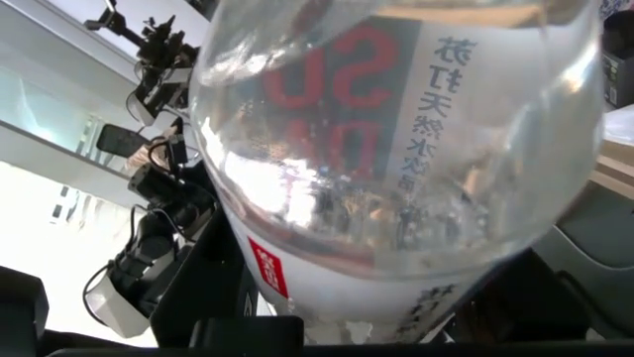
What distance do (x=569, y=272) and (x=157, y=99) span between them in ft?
5.506

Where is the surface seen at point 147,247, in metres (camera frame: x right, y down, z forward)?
(-0.281, 0.122, 0.542)

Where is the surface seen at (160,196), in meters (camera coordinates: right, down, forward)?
(-0.263, 0.037, 0.556)

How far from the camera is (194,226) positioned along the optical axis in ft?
1.868

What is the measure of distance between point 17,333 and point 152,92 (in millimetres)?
1416

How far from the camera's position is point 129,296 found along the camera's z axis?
22.47 inches

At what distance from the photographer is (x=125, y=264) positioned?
0.559 metres

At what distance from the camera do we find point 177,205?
563 millimetres

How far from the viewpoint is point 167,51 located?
1502mm

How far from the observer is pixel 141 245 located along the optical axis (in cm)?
54.0

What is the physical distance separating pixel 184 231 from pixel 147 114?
3.390 feet

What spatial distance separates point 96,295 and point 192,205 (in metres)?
0.236

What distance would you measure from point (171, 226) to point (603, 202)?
121.1cm

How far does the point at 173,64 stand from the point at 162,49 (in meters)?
0.101

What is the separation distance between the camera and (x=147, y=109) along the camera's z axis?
140.2 cm

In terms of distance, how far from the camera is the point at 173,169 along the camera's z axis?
23.04 inches

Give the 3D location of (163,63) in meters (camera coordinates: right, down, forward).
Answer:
(-0.678, -0.511, 1.462)

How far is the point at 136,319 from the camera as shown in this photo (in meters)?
0.582
